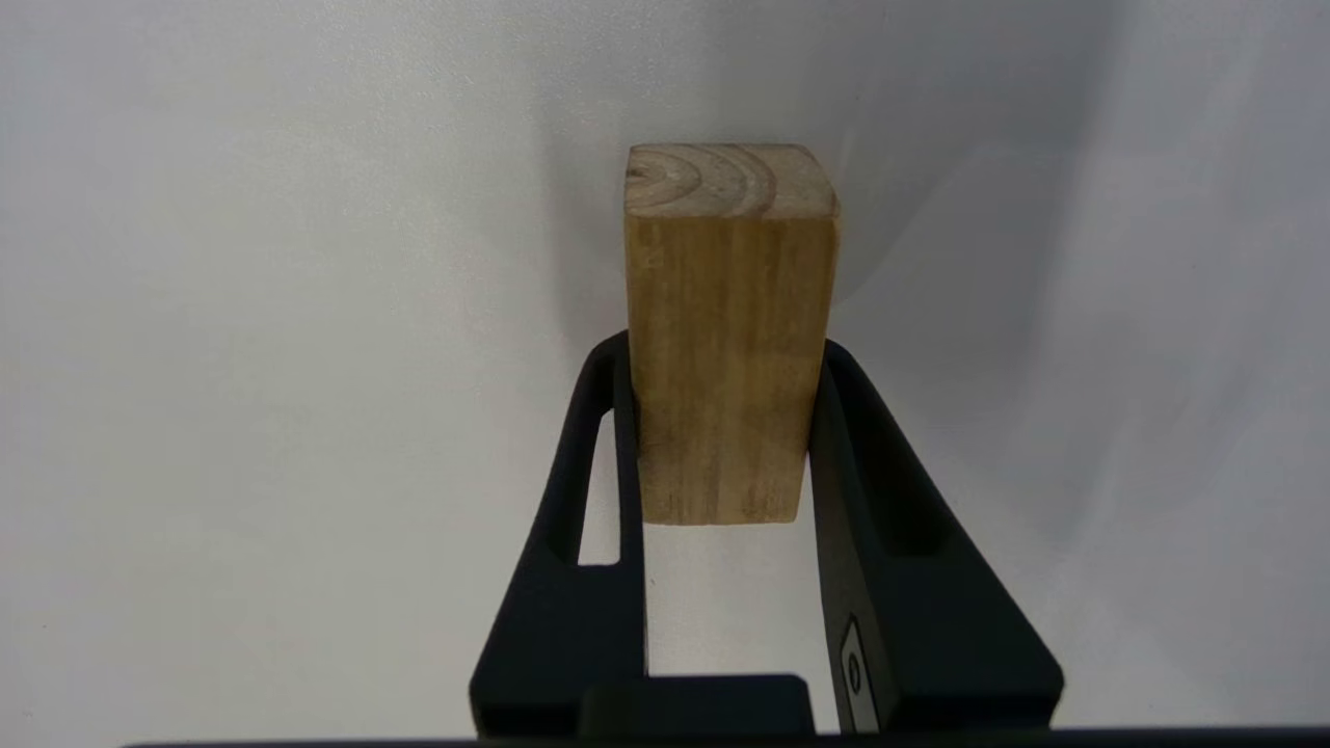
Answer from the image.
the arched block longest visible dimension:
6.3cm.
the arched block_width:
2.8cm.
